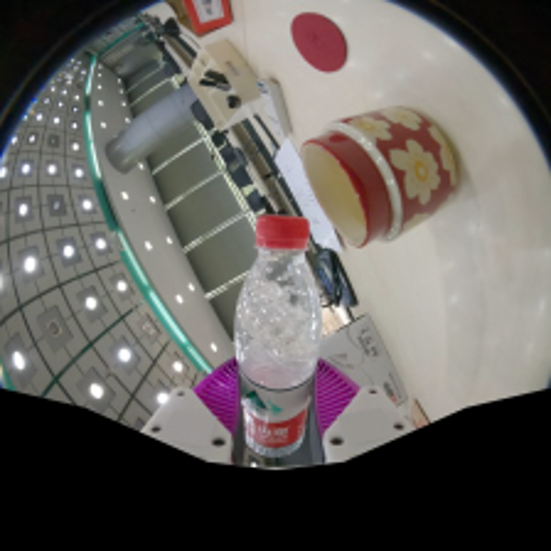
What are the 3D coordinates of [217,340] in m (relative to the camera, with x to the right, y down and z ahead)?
(-1.317, 1.476, 4.508)

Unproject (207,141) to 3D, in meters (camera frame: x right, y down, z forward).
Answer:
(-1.918, -3.695, 4.915)

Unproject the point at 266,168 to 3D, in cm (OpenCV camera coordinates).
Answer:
(-8.0, -84.7, 157.6)

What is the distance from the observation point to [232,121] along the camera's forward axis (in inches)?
16.94

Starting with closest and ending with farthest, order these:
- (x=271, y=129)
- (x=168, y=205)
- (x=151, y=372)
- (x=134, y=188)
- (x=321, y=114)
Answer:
1. (x=321, y=114)
2. (x=271, y=129)
3. (x=151, y=372)
4. (x=134, y=188)
5. (x=168, y=205)

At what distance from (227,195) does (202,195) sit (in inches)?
26.32

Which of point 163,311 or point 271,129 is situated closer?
point 271,129

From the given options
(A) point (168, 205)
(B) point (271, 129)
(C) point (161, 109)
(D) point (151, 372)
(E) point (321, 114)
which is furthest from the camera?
(A) point (168, 205)

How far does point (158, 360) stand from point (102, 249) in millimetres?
1747

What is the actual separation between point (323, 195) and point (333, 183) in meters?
0.030

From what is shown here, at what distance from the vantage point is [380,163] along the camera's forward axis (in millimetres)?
90

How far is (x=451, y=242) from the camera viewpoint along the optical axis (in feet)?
0.463

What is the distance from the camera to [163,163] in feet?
16.287

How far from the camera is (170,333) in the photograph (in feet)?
10.635

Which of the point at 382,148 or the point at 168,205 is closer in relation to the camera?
the point at 382,148

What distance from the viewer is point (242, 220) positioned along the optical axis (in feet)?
16.736

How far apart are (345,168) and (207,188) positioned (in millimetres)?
5695

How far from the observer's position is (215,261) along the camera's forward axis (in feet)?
17.059

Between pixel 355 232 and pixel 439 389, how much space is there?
359 millimetres

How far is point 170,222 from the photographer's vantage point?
201.17 inches

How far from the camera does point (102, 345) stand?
5.304ft

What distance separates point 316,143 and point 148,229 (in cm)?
464.6

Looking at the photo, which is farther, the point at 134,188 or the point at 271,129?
the point at 134,188
